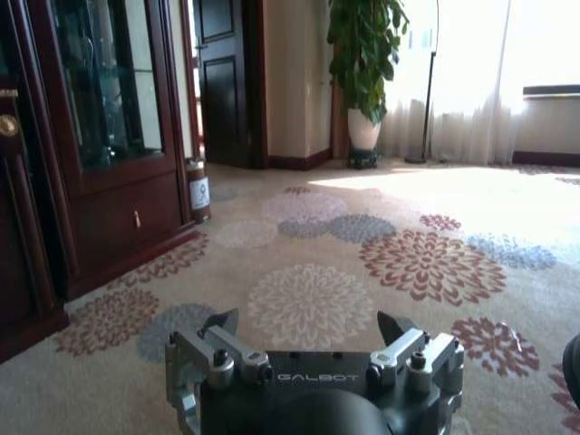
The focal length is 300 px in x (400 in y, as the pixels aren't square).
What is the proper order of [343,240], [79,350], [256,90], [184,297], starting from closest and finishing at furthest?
[79,350]
[184,297]
[343,240]
[256,90]

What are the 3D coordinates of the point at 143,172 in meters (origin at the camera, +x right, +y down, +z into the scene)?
(-0.653, -0.153, 1.275)

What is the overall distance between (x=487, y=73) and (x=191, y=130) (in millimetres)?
2650

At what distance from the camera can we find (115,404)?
2.289 feet

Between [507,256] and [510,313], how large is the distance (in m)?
0.402

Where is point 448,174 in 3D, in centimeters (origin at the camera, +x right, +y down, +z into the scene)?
(131.3, -28.8, 248.9)

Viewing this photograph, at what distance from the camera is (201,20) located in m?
2.923

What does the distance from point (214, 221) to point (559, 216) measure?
1.953 m

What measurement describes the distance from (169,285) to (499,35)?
3119 mm

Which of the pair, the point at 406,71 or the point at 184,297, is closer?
the point at 184,297

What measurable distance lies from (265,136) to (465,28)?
2010 mm

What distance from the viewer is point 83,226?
3.578 feet

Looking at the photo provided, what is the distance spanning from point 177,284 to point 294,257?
48.8cm

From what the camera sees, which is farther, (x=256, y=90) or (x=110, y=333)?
(x=256, y=90)

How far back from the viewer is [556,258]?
1.234m

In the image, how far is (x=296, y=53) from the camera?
259.5cm

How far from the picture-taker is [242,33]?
8.672 feet

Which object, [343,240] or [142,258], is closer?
[142,258]

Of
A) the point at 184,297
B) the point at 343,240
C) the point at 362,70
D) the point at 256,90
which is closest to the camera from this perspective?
the point at 184,297

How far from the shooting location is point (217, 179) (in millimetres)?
2541

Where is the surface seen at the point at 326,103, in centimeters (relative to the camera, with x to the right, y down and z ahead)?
(33.5, -88.7, 299.6)

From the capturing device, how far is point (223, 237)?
1500 millimetres

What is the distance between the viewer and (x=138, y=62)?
1.432m
